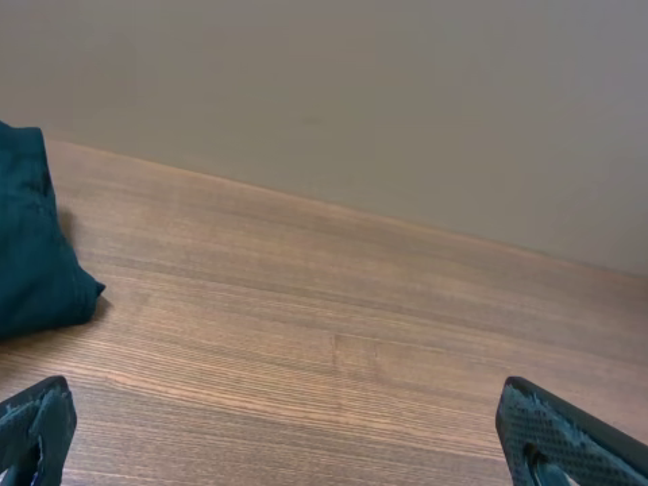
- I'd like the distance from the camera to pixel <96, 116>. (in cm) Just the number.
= 54.8
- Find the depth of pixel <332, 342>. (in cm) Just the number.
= 37.7
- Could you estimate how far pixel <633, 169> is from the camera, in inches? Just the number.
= 24.8
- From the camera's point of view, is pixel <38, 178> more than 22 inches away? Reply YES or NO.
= NO
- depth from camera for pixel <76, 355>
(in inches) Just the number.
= 11.2
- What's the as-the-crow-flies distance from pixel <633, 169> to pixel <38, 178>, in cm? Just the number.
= 72.1
